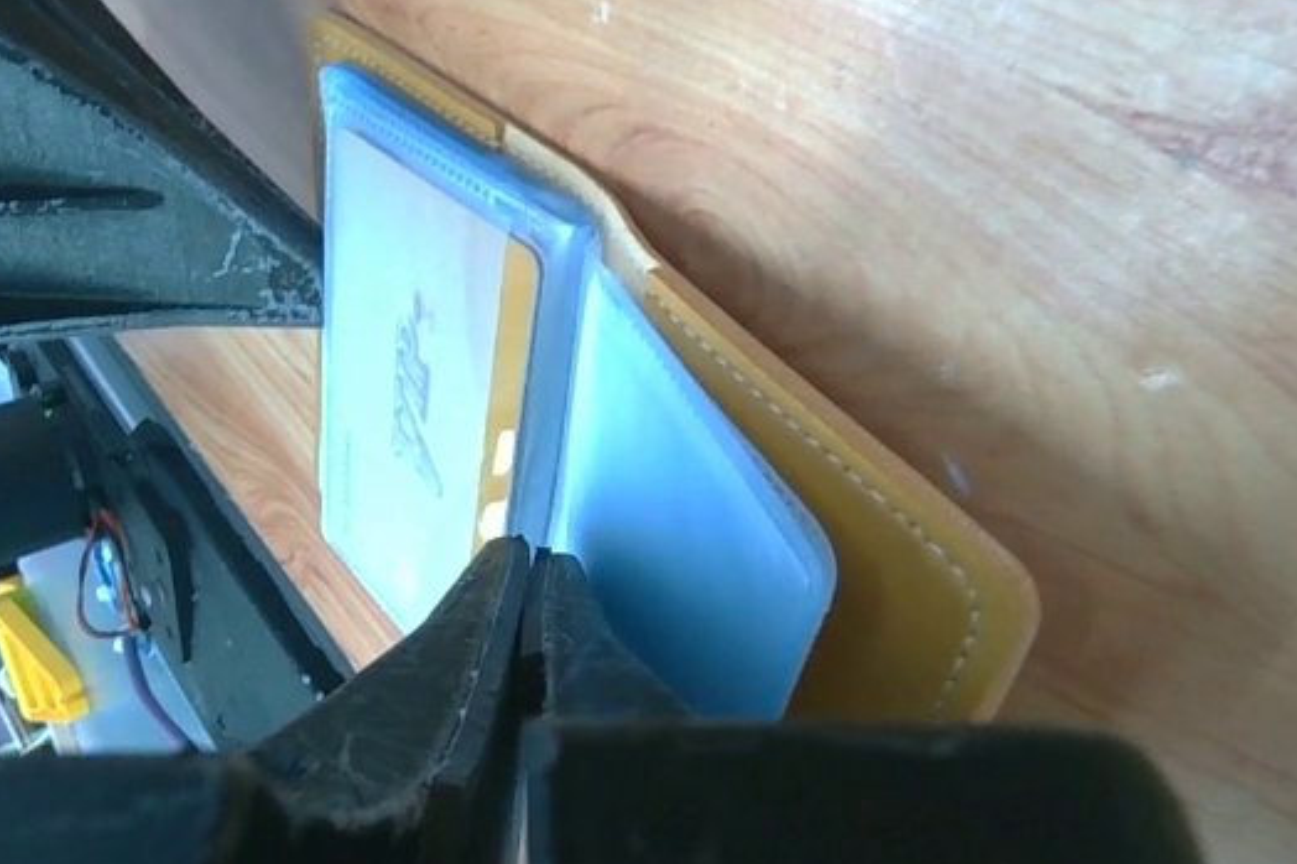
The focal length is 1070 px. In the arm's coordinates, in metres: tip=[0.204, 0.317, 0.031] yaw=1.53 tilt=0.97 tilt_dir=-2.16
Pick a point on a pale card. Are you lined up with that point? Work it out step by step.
Pale card: pixel (409, 380)
Where the gripper would land, going straight down: (627, 525)
Offset right in the picture ≈ -0.039 m
Offset up in the picture ≈ 0.014 m
Picture right, in the arm's axes = (cos(yaw), sin(yaw)) = (cos(1.53), sin(1.53)) = (0.041, 0.999)
Picture up, in the arm's axes = (-sin(yaw), cos(yaw)) = (-0.999, 0.041)
Move = offset right × picture right + offset up × picture up = -0.039 × (0.041, 0.999) + 0.014 × (-0.999, 0.041) = (-0.016, -0.038) m
Goal = tip + move = (0.204, 0.317) + (-0.016, -0.038) = (0.188, 0.279) m
Length of the move = √((-0.016)² + (-0.038)²) = 0.041 m
Lined up (within 0.02 m)? 0.041 ≥ 0.02, so no
